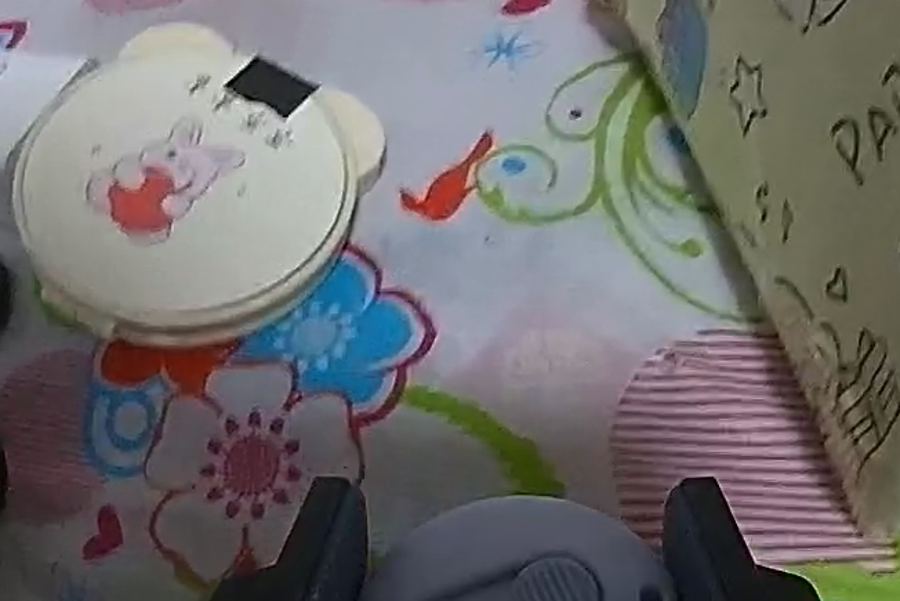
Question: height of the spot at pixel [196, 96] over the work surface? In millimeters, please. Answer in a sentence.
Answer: The spot at pixel [196, 96] is 20 millimeters above the work surface.

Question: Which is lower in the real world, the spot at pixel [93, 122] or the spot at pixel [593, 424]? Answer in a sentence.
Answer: The one that's lower is the spot at pixel [593, 424].

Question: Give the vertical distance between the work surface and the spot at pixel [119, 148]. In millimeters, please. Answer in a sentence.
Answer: The spot at pixel [119, 148] is 21 millimeters above the work surface.

